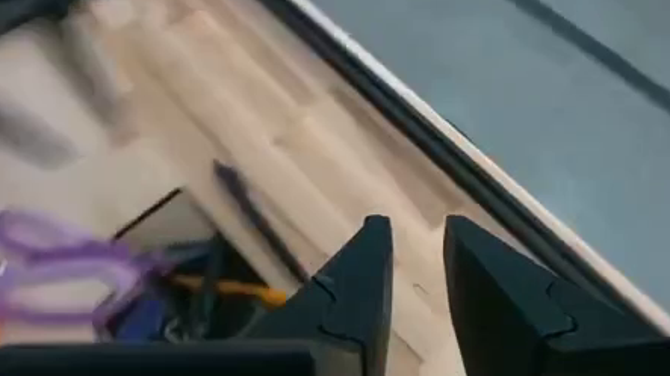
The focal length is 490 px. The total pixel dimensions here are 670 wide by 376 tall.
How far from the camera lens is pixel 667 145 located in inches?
54.86

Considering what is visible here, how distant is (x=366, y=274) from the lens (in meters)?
0.08

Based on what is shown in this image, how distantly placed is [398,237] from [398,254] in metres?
0.01

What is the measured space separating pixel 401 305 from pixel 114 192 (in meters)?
0.27

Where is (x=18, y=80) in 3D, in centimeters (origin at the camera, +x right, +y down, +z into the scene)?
(-30.6, -10.5, 50.2)

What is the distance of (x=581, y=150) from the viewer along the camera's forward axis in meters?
1.39

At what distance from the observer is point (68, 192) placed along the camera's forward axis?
1.471ft

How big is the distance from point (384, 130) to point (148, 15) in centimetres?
28.6

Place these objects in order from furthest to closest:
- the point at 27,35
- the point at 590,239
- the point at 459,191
the point at 590,239 → the point at 27,35 → the point at 459,191

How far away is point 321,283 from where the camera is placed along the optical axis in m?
0.07

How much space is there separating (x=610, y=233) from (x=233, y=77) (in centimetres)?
118.7

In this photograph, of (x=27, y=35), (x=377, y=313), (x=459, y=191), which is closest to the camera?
(x=377, y=313)

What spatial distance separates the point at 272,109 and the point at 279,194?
3.55 inches

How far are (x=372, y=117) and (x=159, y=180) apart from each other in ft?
0.66

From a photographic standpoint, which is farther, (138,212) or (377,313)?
(138,212)

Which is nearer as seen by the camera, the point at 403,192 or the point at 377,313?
the point at 377,313

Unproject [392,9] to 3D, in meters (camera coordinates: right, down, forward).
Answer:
(0.197, -0.607, 1.640)

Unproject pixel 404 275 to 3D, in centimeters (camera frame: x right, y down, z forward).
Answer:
(5.8, 7.2, 40.6)

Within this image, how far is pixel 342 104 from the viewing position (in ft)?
1.57

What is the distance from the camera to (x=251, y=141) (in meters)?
0.47

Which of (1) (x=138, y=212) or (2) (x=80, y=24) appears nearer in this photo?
(1) (x=138, y=212)

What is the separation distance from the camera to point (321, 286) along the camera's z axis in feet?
0.24

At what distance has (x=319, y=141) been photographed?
463 millimetres
